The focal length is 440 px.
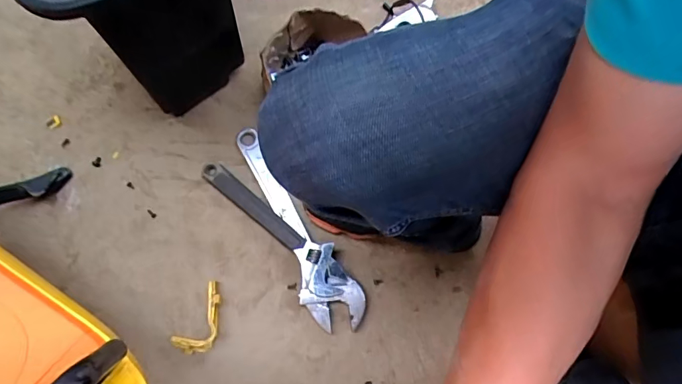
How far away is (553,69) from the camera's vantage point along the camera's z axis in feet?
0.945

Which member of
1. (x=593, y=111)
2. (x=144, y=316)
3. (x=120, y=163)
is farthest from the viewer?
(x=120, y=163)

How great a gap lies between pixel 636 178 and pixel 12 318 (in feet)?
1.802

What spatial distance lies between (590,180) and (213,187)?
1.865ft

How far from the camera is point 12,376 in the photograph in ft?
1.353

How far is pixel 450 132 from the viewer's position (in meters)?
0.260

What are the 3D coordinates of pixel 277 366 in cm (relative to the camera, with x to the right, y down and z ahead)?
(-9.4, 25.6, 63.9)

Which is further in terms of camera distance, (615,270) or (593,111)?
(615,270)

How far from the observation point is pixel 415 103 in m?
0.253

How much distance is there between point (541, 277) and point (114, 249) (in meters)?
0.629

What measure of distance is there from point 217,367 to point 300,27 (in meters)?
0.548

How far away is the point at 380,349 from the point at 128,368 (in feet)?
1.174

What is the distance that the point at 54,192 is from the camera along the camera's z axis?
0.703 m

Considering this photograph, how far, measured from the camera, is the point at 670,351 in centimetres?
35.6

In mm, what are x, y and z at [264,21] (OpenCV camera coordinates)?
(-138, -305, 794)

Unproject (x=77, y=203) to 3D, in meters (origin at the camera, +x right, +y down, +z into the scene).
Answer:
(-0.419, 0.019, 0.693)

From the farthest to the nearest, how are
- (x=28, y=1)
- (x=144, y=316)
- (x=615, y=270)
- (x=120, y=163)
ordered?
(x=120, y=163) → (x=144, y=316) → (x=28, y=1) → (x=615, y=270)

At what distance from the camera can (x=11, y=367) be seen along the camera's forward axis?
41.6 centimetres

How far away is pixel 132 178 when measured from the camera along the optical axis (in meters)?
0.715

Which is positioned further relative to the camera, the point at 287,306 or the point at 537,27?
the point at 287,306

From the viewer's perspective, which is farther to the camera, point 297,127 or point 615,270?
point 615,270

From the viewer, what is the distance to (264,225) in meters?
0.683

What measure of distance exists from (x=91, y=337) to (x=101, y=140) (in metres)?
0.414
